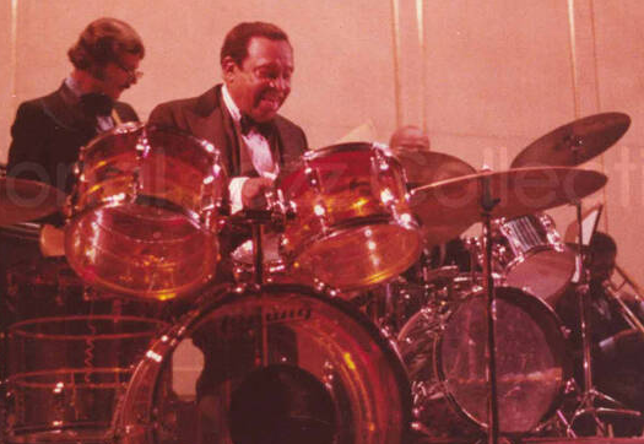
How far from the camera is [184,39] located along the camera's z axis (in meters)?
6.66

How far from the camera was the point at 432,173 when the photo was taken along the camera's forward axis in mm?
4478

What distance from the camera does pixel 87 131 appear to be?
14.6ft

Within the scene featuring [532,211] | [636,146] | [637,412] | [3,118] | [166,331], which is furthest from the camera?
[636,146]

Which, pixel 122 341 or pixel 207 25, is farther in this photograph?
pixel 207 25

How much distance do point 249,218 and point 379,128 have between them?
3.70 meters

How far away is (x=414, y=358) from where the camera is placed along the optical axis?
4.41 metres

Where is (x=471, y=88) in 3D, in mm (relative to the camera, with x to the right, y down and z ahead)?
(842, -751, 7218)

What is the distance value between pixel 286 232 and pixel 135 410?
621 mm

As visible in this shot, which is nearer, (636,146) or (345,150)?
(345,150)

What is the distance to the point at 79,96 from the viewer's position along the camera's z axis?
14.7ft

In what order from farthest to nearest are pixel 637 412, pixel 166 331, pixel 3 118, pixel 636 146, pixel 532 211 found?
1. pixel 636 146
2. pixel 3 118
3. pixel 637 412
4. pixel 532 211
5. pixel 166 331

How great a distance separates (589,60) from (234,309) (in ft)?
15.3

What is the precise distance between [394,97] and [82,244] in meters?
3.90

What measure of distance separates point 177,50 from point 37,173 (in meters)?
2.40

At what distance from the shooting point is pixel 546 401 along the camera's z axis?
14.4ft

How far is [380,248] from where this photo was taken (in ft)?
11.9

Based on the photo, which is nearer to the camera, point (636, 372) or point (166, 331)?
point (166, 331)

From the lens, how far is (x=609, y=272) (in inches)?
233

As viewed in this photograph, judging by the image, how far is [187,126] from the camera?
13.9 ft

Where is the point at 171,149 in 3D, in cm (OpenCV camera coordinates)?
(-39, -19, 325)

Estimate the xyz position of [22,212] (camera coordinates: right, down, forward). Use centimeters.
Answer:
(-87, -3, 365)

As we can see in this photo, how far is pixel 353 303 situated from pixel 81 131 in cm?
134
